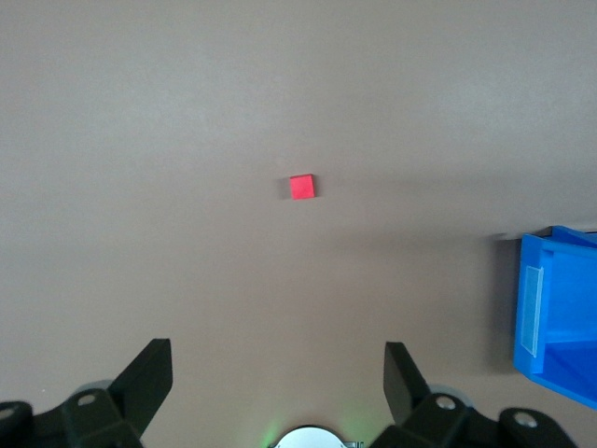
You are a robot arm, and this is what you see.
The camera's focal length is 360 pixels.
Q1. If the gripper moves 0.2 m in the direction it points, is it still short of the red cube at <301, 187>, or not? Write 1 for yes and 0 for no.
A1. 1

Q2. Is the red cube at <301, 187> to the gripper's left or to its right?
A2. Right.

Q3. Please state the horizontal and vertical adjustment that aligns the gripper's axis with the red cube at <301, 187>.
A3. Right 0.010 m and up 0.091 m.

